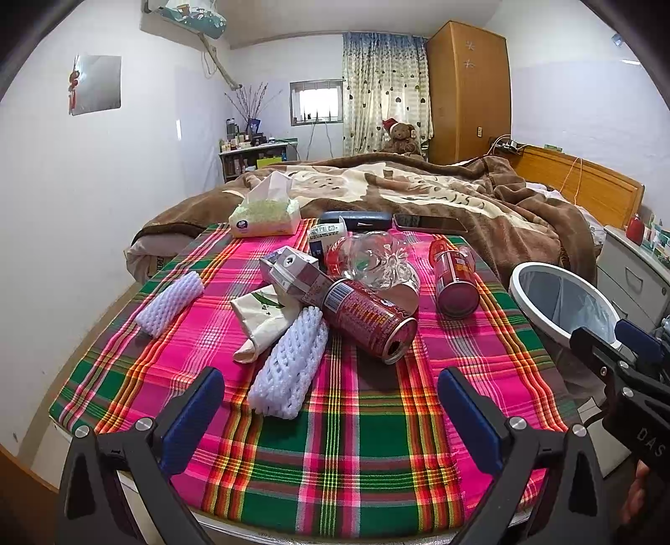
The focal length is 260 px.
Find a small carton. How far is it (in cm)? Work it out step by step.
Position in the image: (293, 272)
Edge pixels: (289, 294), (311, 256)
Size in the image = sqrt((311 - 289)^2 + (294 - 256)^2) = 44 px
Physical size ≈ 4.3 cm
Distance from the camera = focal length * physical size / size in the image = 260 * 4.3 / 44 = 25.4 cm
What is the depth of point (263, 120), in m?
2.291
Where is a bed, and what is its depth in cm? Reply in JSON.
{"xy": [418, 188], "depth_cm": 100.3}
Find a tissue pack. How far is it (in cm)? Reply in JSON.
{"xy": [266, 215], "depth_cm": 47.9}
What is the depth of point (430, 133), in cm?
215.6
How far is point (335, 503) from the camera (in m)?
0.125
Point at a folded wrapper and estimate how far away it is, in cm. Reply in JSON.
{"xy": [264, 312], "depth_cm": 23.3}
